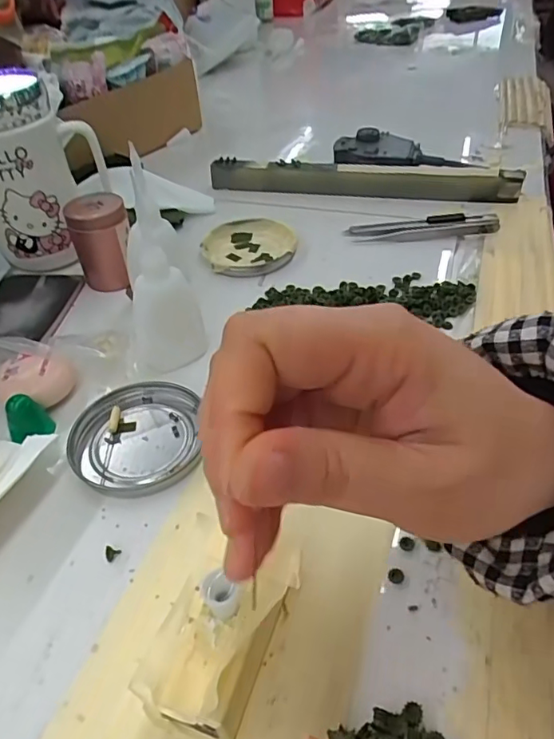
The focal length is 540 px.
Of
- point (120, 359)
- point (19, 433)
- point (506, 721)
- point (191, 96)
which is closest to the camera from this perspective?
point (506, 721)

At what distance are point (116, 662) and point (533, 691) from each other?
169 millimetres

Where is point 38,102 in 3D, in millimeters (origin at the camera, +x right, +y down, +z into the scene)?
(-177, -198, 402)

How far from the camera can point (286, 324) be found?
137 millimetres

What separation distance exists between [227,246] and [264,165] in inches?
4.38

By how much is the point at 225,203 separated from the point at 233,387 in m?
0.442

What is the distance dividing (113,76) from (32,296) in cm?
28.9

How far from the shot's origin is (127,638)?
237mm

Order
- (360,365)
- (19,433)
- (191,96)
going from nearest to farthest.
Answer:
(360,365) → (19,433) → (191,96)

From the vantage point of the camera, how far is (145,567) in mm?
260

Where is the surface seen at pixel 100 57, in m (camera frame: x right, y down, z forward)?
(-0.178, -0.314, 0.545)

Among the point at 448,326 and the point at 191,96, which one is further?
the point at 191,96

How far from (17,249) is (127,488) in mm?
254

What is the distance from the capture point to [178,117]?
66.0 centimetres

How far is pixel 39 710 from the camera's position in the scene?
21.8 cm

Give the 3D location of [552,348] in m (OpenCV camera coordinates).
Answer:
(0.093, -0.007, 0.184)

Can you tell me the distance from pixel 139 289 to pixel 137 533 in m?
0.143

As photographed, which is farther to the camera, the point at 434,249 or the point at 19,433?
the point at 434,249

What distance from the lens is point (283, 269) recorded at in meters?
0.446

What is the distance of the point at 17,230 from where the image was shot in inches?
16.82

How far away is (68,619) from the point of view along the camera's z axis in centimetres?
24.4

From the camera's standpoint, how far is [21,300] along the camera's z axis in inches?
16.52
